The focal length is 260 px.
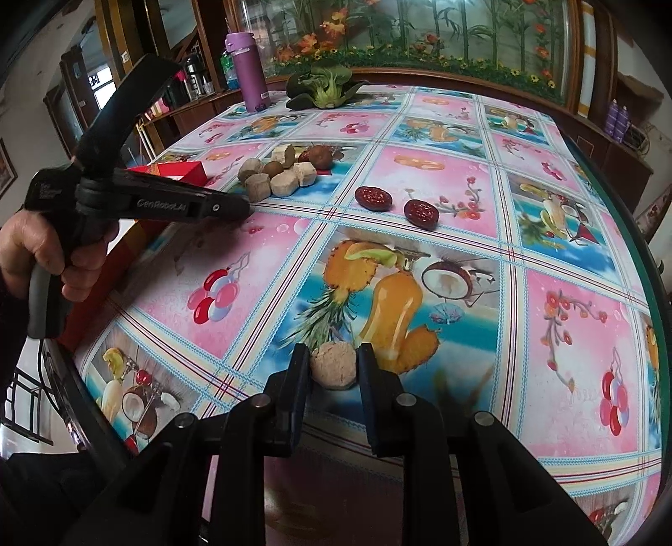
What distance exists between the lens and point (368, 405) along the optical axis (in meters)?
0.079

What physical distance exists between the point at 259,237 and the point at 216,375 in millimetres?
111

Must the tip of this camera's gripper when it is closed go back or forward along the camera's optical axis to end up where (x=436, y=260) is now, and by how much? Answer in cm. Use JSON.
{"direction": "forward", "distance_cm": 3.3}

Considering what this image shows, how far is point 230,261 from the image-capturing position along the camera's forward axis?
186 millimetres

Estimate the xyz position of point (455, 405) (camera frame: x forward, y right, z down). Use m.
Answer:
(0.106, 0.060, 0.059)

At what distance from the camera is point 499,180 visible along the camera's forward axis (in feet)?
0.705

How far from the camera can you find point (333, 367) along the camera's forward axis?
0.112 meters

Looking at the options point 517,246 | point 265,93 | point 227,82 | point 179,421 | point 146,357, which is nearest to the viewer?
point 179,421

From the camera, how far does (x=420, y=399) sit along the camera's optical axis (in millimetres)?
73

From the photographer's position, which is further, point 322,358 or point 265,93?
point 265,93

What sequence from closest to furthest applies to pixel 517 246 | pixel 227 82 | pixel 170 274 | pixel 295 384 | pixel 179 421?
pixel 179 421 → pixel 295 384 → pixel 517 246 → pixel 170 274 → pixel 227 82

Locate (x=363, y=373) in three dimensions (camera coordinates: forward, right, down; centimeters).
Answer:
(9.4, 1.2, 3.4)

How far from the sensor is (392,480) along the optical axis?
8.7 centimetres

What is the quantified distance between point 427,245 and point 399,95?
44.8 centimetres

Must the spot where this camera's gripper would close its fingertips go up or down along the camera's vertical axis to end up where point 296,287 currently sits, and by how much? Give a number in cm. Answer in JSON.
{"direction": "up", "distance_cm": 3.5}

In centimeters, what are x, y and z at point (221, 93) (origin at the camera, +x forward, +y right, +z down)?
(115.6, -68.5, -116.8)

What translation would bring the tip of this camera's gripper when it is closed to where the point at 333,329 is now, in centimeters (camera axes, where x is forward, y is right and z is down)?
(1.2, -0.1, -1.1)

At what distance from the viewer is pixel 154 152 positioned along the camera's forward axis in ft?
5.271

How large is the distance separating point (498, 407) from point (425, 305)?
7.2cm

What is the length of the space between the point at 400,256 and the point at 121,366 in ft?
0.717

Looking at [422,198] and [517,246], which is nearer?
[517,246]

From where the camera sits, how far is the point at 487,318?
132mm

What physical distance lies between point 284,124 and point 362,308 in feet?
1.255

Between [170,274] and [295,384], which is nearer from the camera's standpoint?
[295,384]

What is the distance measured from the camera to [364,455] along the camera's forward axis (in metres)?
0.096

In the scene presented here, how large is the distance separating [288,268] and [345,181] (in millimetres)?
114

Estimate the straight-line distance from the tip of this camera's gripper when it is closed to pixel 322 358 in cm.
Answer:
1.6
